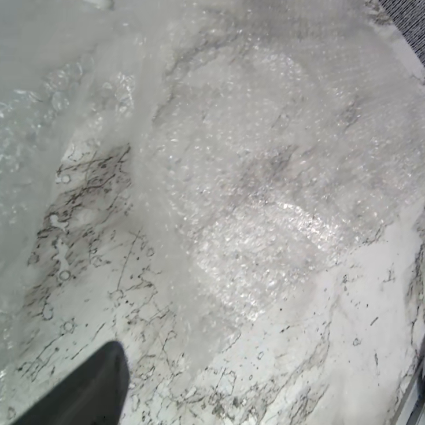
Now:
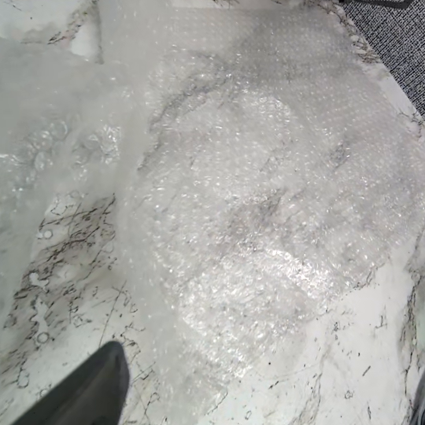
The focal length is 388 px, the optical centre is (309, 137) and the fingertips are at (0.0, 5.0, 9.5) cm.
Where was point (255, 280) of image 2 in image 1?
[266, 231]
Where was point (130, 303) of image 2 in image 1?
[147, 247]
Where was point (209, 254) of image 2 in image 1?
[222, 204]
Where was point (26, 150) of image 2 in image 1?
[43, 88]
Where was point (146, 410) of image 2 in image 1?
[163, 346]
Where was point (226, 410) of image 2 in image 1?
[239, 350]
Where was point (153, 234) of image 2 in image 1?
[168, 183]
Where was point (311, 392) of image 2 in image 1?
[321, 338]
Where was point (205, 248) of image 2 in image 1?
[218, 199]
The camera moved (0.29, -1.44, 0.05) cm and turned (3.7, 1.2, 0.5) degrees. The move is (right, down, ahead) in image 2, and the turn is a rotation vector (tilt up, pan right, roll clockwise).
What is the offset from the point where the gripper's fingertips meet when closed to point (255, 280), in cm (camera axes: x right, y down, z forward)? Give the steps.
In image 1: (266, 231)
Lens distortion: small, but non-square pixels can throw off triangulation
Depth ≈ 29.9 cm
Right of the camera ≈ -4.2 cm
Down from the camera ≈ 10.3 cm
From the fingertips = (right, down, depth) - fingertips = (-4.2, 10.3, 29.9) - (0.0, 5.0, 9.5) = (-4.2, 5.3, 20.4) cm
Would closing now pinch that exact spot? no
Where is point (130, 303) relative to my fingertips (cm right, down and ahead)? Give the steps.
In image 1: (147, 247)
Lens distortion: small, but non-square pixels can throw off triangulation
Depth ≈ 24.3 cm
Right of the camera ≈ -11.3 cm
Down from the camera ≈ 9.8 cm
From the fingertips = (right, down, depth) - fingertips = (-11.3, 9.8, 24.3) - (0.0, 5.0, 9.5) = (-11.3, 4.8, 14.8) cm
Would closing now pinch that exact spot? no
